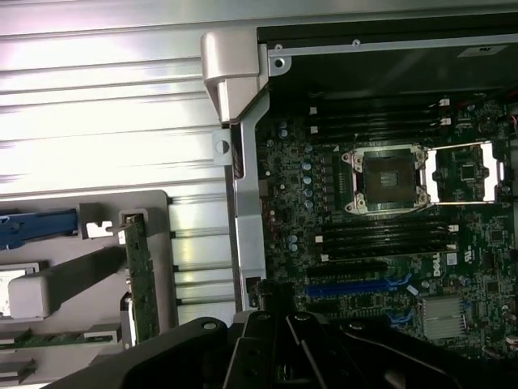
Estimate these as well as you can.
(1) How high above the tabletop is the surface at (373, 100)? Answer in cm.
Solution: Its height is 2.1 cm.
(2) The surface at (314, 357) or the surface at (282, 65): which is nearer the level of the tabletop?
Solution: It's the surface at (282, 65).
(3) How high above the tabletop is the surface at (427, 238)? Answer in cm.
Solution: It's 2.2 cm up.
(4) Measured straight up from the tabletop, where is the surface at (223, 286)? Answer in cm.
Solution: Its height is 0.0 cm.
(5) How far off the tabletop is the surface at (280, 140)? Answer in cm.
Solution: It's 1.9 cm up.
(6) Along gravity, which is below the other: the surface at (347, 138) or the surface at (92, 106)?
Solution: The surface at (92, 106) is lower.
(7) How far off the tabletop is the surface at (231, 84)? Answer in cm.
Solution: It's 16.6 cm up.
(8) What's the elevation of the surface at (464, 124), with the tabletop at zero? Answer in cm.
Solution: Its height is 1.9 cm.
